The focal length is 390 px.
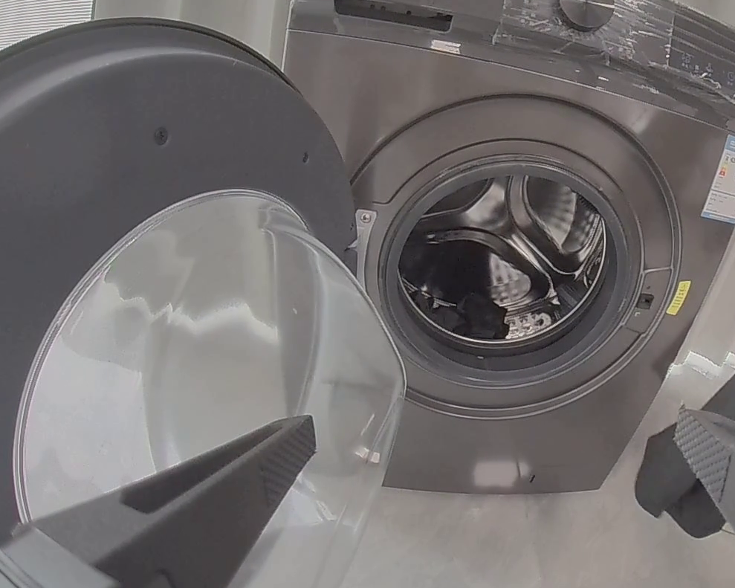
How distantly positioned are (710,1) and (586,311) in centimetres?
80.6

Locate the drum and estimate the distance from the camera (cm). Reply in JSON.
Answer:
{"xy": [504, 265], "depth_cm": 74.8}

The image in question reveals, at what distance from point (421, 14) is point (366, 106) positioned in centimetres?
10.7

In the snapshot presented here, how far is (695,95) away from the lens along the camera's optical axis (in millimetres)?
274

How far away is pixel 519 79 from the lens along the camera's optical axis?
31.9cm

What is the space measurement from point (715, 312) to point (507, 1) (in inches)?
45.36

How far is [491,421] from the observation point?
22.32 inches

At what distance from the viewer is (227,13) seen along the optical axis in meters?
0.677

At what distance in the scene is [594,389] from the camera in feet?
1.661

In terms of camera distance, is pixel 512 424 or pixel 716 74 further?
pixel 512 424

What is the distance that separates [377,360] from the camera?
1.099ft

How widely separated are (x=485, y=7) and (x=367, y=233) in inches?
10.73

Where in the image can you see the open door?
(72, 295)

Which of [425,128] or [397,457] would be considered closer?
[425,128]

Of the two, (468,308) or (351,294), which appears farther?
(468,308)

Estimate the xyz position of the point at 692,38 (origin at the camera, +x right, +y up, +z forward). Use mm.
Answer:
(325, 264, 247)

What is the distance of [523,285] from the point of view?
75.5cm

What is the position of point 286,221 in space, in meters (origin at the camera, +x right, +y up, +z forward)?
(-0.056, 0.047, 0.264)

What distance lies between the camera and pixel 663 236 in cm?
37.4
